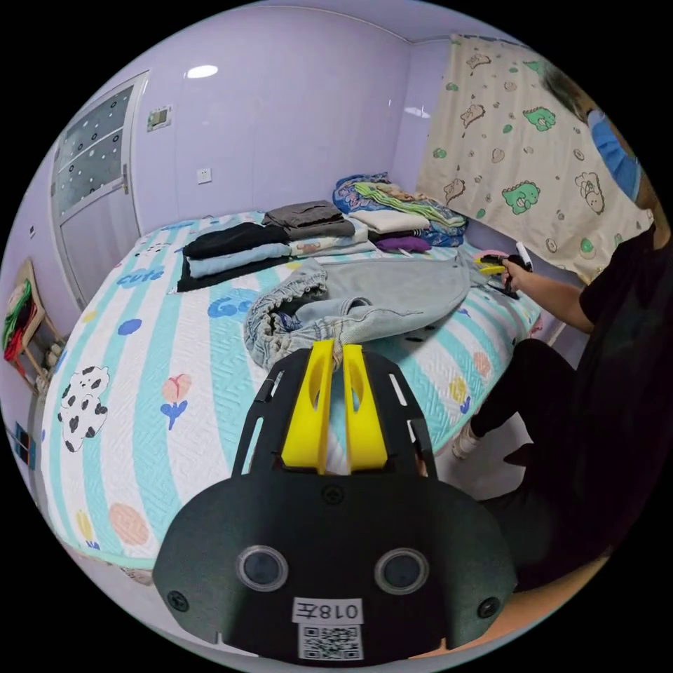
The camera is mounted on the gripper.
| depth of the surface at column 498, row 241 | 1.108 m |
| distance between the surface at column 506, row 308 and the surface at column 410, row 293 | 0.567 m |
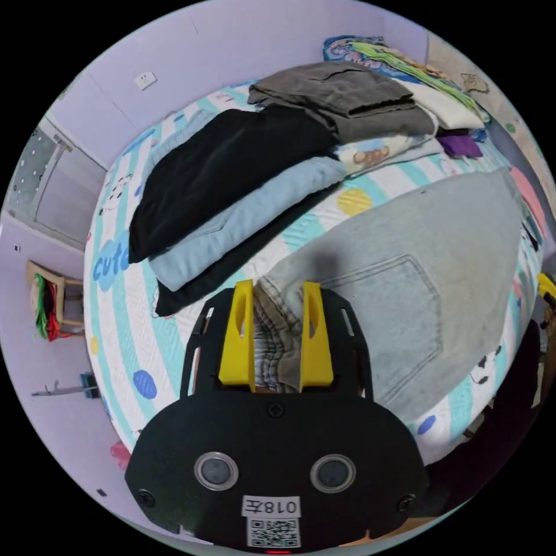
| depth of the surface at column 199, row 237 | 0.230 m |
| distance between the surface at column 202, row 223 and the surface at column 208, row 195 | 0.045 m |
